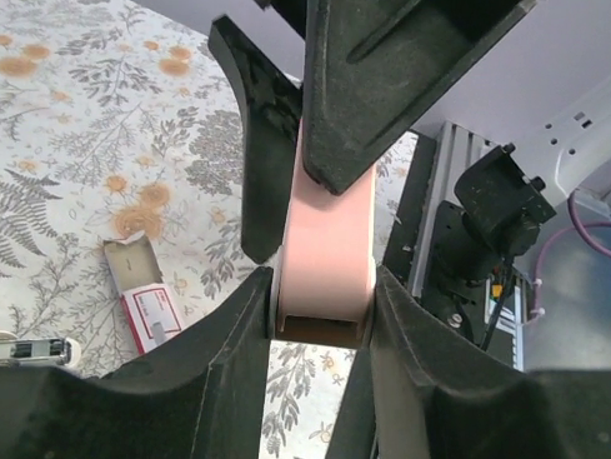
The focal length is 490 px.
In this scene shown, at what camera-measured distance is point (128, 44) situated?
657 mm

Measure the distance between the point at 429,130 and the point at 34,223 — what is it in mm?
592

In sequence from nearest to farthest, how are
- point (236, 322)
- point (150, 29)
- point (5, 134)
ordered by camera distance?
point (236, 322), point (5, 134), point (150, 29)

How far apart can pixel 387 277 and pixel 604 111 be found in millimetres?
376

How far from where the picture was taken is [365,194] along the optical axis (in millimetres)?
125

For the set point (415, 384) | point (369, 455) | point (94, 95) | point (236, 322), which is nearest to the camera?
point (415, 384)

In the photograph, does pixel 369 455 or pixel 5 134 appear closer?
pixel 369 455

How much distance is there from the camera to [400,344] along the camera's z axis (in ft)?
0.287

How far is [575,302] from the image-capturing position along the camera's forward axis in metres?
0.580

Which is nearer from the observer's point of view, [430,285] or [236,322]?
[236,322]

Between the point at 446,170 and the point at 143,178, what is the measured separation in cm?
41.0

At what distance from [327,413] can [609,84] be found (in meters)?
0.373

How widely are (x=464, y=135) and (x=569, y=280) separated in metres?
0.284

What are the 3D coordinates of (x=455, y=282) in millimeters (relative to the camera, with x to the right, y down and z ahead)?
(163, 57, 521)

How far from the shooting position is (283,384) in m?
0.405

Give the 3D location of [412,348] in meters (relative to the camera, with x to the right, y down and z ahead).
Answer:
(0.019, 0.021, 0.085)

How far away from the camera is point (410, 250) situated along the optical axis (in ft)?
1.829

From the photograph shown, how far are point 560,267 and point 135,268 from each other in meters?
0.516

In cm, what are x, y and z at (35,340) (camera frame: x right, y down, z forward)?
(-19.1, 7.9, 35.4)

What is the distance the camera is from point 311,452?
375 millimetres

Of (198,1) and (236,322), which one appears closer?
(236,322)

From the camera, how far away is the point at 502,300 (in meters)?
0.519

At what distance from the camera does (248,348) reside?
0.095 m
